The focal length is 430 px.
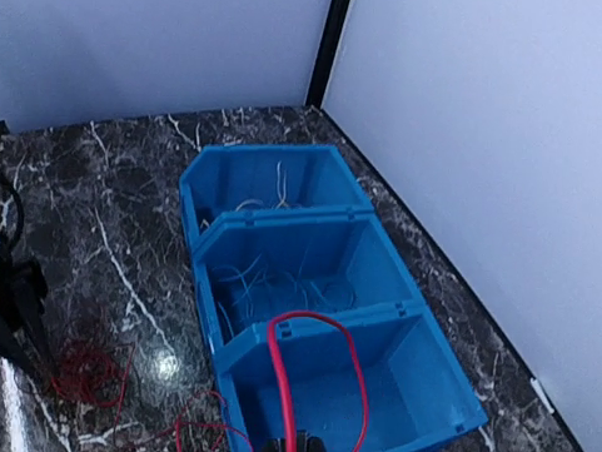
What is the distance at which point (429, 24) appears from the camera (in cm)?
68.5

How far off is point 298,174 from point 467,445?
0.462m

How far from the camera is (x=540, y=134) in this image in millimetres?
539

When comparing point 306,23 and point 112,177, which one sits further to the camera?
point 306,23

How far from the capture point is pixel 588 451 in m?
0.487

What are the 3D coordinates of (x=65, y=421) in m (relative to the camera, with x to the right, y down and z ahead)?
(-0.253, 0.209, 0.380)

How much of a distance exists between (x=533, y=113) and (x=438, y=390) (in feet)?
1.324

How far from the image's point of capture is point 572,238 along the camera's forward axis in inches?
20.26

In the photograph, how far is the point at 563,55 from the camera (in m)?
0.478

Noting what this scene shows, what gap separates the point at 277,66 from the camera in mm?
949

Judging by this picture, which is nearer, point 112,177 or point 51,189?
point 51,189

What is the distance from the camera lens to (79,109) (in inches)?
31.17

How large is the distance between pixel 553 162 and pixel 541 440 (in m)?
0.388

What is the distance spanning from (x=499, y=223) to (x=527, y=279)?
99 mm

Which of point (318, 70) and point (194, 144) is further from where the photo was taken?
point (318, 70)

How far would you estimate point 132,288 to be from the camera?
1.729 ft

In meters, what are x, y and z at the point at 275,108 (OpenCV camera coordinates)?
(-0.056, -0.268, 0.955)
